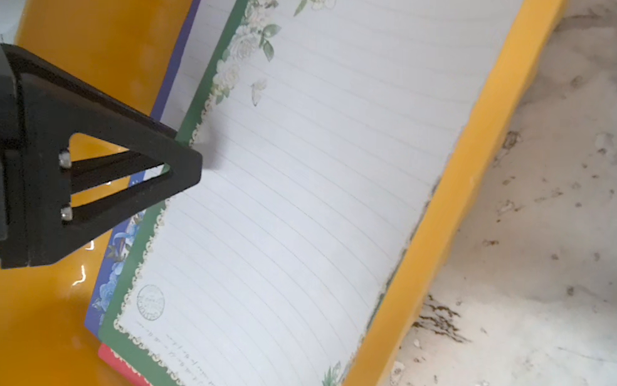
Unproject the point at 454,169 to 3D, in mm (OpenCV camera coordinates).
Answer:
(36, -5, 101)

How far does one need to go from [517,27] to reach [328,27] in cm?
11.7

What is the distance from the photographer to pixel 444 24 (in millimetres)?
173

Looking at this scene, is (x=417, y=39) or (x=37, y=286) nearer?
(x=417, y=39)

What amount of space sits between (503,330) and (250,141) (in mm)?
143

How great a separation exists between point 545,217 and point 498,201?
0.058ft

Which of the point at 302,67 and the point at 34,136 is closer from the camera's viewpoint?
the point at 34,136

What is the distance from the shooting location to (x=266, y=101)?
21.8 cm

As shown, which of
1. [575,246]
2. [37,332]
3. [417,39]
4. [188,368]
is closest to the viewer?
[575,246]

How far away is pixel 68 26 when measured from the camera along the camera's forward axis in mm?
234

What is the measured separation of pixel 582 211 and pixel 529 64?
0.077 metres

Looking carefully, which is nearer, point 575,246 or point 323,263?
point 575,246

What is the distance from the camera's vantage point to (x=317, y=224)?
0.627ft

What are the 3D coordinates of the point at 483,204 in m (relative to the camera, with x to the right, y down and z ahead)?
(0.070, 0.005, 0.165)

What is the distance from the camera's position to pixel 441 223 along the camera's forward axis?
0.330 ft

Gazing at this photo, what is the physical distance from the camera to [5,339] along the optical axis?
0.255 metres

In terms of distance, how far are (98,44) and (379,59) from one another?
157mm

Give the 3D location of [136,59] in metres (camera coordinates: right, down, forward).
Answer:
(-0.098, -0.070, 0.259)

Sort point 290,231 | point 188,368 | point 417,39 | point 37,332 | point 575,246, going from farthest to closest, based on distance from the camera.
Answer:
point 37,332 → point 188,368 → point 290,231 → point 417,39 → point 575,246

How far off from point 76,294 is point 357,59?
9.15 inches

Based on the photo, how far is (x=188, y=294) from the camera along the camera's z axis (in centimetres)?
22.6

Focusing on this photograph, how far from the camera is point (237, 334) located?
0.207 meters

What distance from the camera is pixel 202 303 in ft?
0.724
